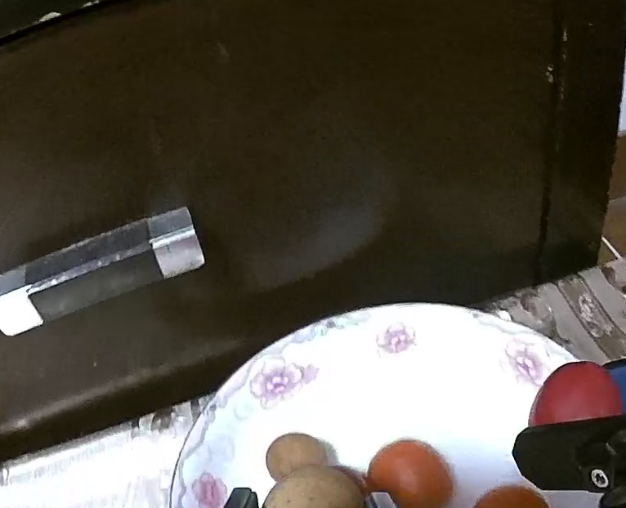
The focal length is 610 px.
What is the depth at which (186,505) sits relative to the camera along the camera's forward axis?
214 mm

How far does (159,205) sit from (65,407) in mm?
117

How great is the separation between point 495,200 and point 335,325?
0.339ft

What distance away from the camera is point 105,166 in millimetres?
222

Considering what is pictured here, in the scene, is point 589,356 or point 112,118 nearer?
point 112,118

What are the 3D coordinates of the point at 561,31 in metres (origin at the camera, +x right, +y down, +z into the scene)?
(0.112, -0.107, 0.252)

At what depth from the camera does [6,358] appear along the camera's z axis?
0.248 m

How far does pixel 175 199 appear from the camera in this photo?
240 millimetres

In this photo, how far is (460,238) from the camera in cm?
30.1

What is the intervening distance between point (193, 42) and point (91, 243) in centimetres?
8.8

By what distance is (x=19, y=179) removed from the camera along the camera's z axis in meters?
0.211

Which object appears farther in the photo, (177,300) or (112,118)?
(177,300)

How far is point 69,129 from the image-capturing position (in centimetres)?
20.9

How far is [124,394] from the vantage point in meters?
0.283

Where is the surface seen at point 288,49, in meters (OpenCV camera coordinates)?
(-0.009, -0.078, 0.223)

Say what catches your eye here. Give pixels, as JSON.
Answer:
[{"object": "smaller tan fruit", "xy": [293, 455]}]

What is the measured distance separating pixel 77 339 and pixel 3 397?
0.050 metres

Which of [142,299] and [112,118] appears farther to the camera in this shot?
[142,299]
